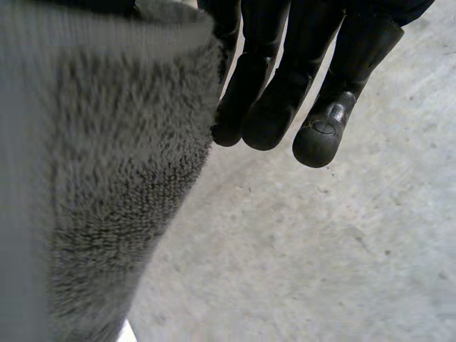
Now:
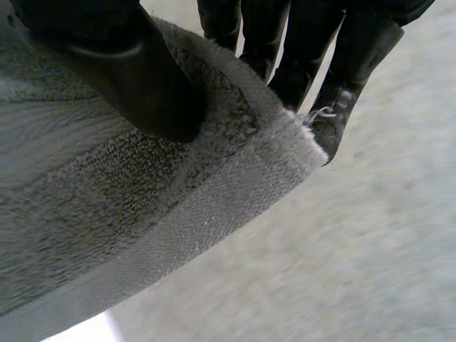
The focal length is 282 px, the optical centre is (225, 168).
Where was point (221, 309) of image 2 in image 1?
out of view
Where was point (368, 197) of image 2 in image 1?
[408, 291]
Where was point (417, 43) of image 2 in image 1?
[412, 154]
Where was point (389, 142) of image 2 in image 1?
[412, 238]
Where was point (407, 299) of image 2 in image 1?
out of view
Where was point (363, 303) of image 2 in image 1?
out of view
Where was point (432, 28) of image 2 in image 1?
[419, 142]
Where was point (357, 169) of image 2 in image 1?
[390, 265]
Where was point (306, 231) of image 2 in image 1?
[358, 331]
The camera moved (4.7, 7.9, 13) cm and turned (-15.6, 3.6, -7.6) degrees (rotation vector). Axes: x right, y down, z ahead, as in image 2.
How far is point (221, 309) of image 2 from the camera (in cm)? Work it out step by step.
In image 1: out of view, so can't triangulate
Depth: about 55.6 cm
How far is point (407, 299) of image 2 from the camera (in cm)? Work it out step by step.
In image 1: out of view, so can't triangulate
Depth: about 51.6 cm
